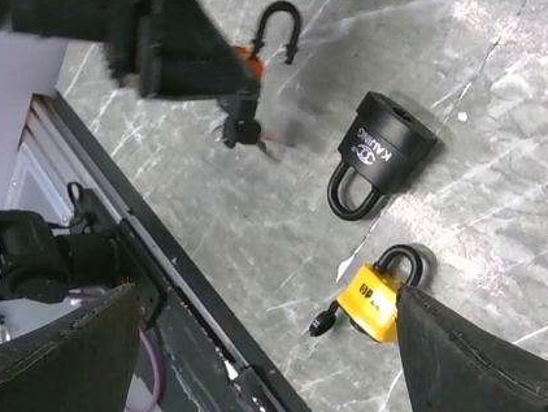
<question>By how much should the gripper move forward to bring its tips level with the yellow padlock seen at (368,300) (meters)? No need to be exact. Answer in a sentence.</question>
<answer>The axial distance from the jaws to the yellow padlock seen at (368,300) is 0.11 meters.</answer>
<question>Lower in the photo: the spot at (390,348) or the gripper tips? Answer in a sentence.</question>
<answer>In the photo, the spot at (390,348) appears lower than the gripper tips.</answer>
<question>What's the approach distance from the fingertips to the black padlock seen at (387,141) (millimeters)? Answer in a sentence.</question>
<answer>Projected onto the approach axis, the distance from the fingertips to the black padlock seen at (387,141) comes to 180 millimeters.</answer>
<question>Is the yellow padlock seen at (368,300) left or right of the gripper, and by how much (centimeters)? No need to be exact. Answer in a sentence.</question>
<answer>Taken left-right from the claw, the yellow padlock seen at (368,300) is located 6 centimeters to the right.</answer>
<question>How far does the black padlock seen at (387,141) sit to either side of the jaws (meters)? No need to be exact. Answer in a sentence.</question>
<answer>Taken left-right from the claw, the black padlock seen at (387,141) is located 0.07 meters to the right.</answer>
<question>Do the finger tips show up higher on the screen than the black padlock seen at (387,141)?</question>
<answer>No.</answer>
